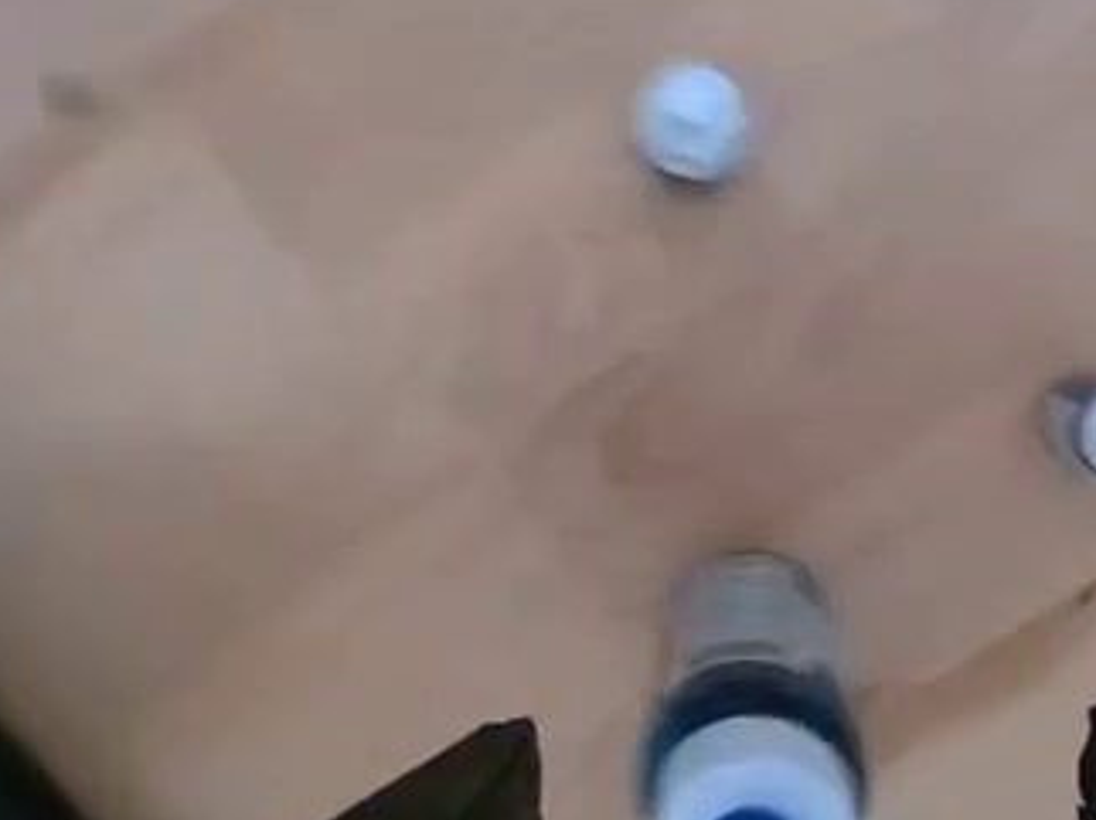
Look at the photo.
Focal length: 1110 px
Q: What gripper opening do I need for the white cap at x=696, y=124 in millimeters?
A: 19 mm
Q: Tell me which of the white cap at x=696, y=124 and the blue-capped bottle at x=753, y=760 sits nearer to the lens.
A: the blue-capped bottle
